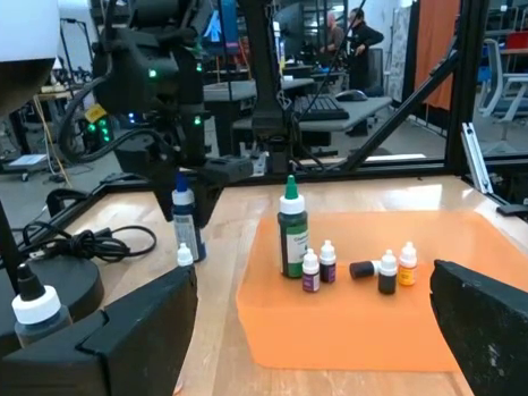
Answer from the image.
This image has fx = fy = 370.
- end effector tip to the blue-topped bottle located at [187, 232] distance: 36.4 cm.
